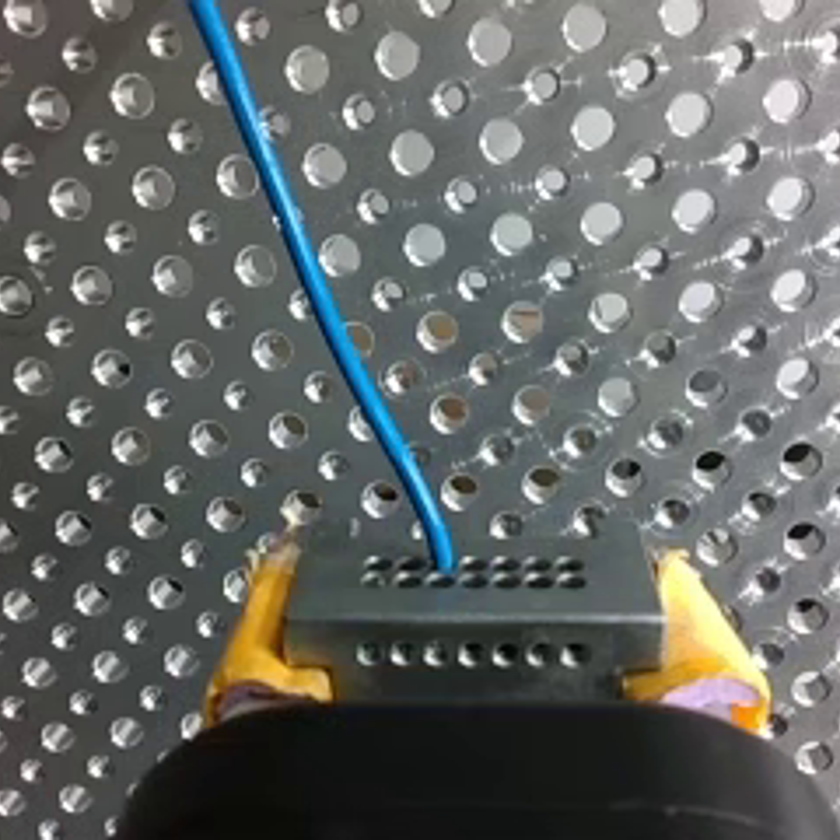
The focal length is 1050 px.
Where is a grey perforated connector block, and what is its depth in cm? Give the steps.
Pixel: (526, 628)
Edges: (288, 614), (659, 614)
Apparent size = 659 - 288 = 371 px
Real size ≈ 4.0 cm
Depth = focal length · real size / apparent size = 1050 · 4.0 / 371 = 11.3 cm
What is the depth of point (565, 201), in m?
0.233
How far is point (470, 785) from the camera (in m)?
0.077
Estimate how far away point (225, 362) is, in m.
0.252
